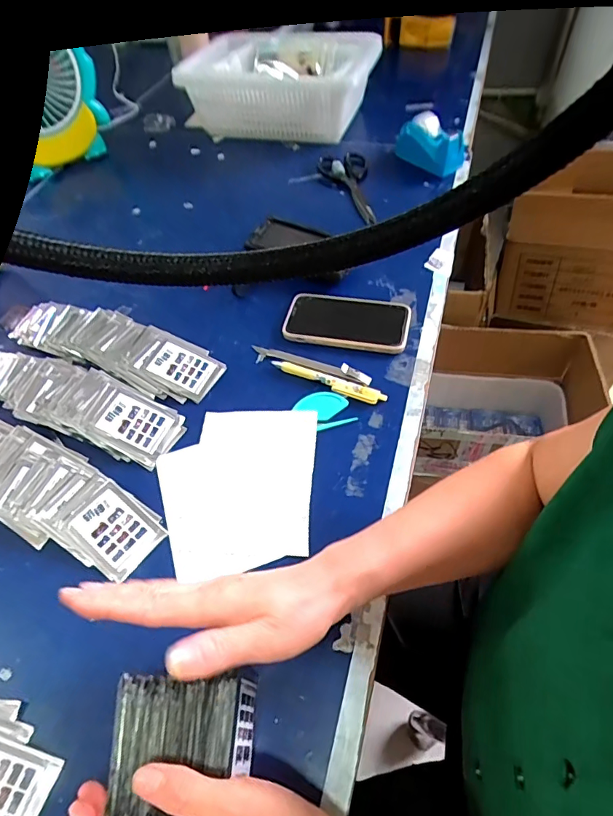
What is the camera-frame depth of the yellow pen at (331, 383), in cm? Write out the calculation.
Edge pixels: (271, 363), (387, 400)
Actual size across the view ~ 13.8 cm
Size in the image = sqrt((387 - 271)**2 + (400 - 363)**2) = 122 px
Focal length ~ 460 px
Distance from the camera = focal length * actual size / size in the image = 460 * 13.8 / 122 = 52.0 cm
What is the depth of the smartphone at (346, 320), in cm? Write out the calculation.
Edge pixels: (285, 316), (409, 331)
Actual size across the view ~ 15.4 cm
Size in the image = sqrt((409 - 285)**2 + (331 - 316)**2) = 125 px
Distance from the camera = focal length * actual size / size in the image = 460 * 15.4 / 125 = 56.7 cm
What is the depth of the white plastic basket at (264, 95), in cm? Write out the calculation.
Edge pixels: (171, 76), (368, 80)
Actual size across the view ~ 38.9 cm
Size in the image = sqrt((368 - 171)**2 + (80 - 76)**2) = 197 px
Distance from the camera = focal length * actual size / size in the image = 460 * 38.9 / 197 = 90.8 cm
